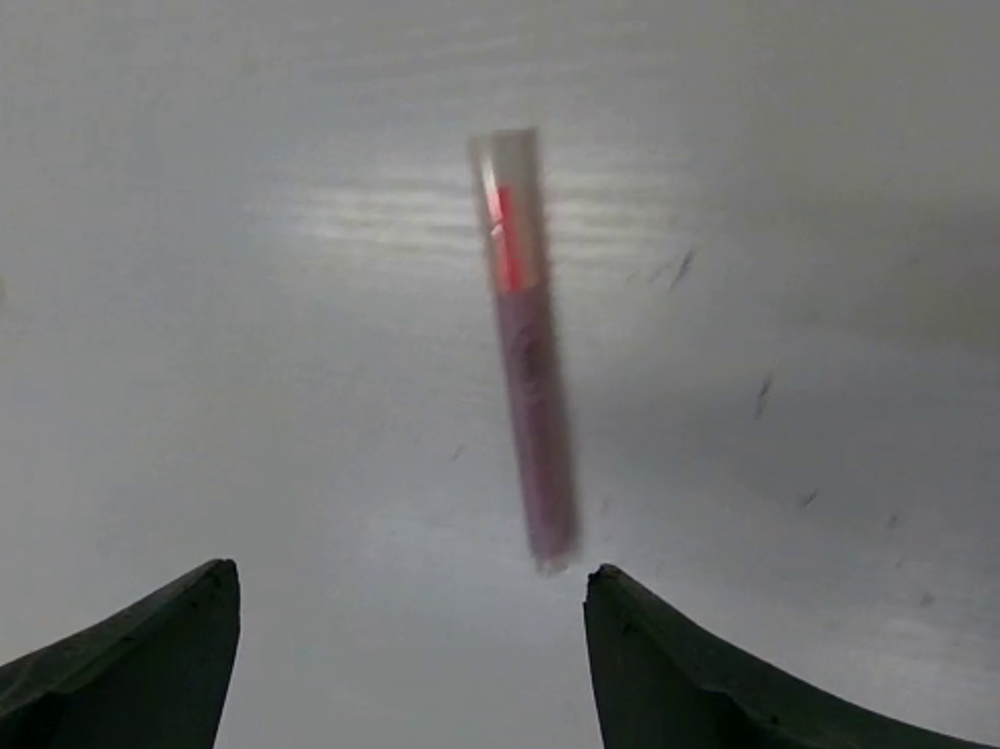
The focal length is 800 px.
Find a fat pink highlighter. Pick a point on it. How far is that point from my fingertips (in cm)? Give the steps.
Where the fingertips would meet: pixel (408, 580), depth ≈ 14.9 cm
Fat pink highlighter: pixel (506, 156), depth ≈ 20.0 cm
Forward = object depth - fingertip depth = 20.0 - 14.9 = 5.1 cm
Right of the fingertips ≈ 2.2 cm
Down from the fingertips ≈ -10.1 cm
Distance = sqrt(forward^2 + right^2 + down^2) = sqrt(5.1^2 + 2.2^2 + (-10.1)^2) = 11.5 cm
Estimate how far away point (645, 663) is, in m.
0.103
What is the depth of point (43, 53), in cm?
25.2
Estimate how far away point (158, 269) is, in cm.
26.2
